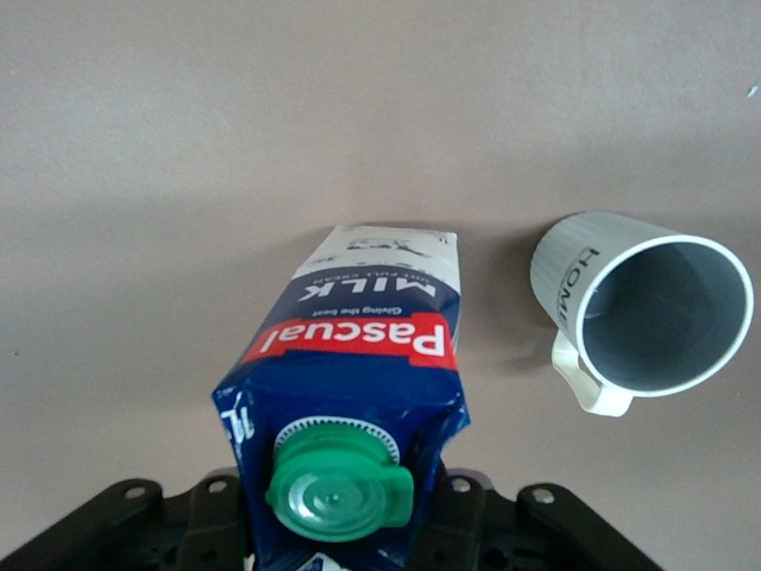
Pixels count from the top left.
Input: Which way should the camera turn, right or left, for the cup to leave the frame before whatever is at the centre of the current view does?
Output: left
Input: When swapping the cup and the green cap @ x=339, y=488, which object travels toward the left of the frame: the green cap @ x=339, y=488 or the cup?
Output: the cup
Input: If the green cap @ x=339, y=488 and the cup were lined up directly in front of the lens without changing how far each is from it, which would stay fully visible, the cup or the green cap @ x=339, y=488?
Output: the green cap
Input: If a sonar at the camera pinged, whose echo would come back last, the cup or the green cap @ x=339, y=488?
Output: the cup
